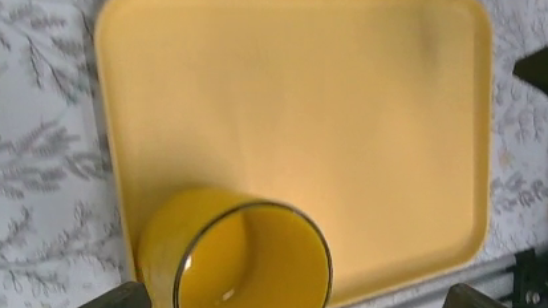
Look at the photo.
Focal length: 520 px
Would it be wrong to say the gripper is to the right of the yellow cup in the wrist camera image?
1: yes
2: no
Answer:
2
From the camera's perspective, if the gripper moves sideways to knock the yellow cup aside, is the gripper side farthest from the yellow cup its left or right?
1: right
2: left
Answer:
1
